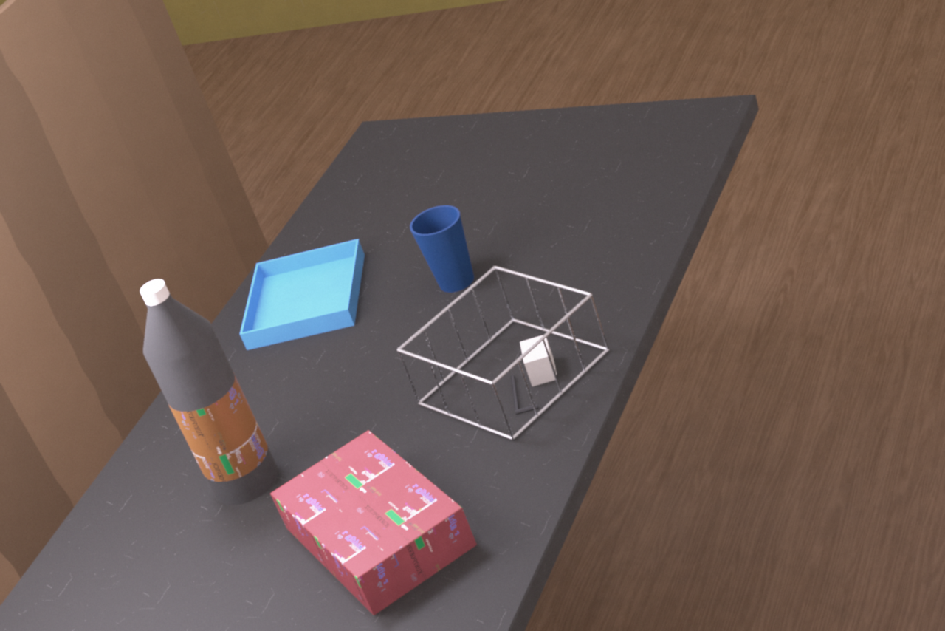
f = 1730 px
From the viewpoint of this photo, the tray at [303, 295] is 2.53 m away.
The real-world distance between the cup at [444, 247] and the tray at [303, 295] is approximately 0.27 m.
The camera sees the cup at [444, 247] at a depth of 2.37 m.
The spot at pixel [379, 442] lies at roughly 2.09 m from the camera.
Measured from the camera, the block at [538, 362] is 2.17 m away.
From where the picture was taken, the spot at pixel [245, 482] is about 2.16 m away.
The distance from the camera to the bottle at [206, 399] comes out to 2.08 m.
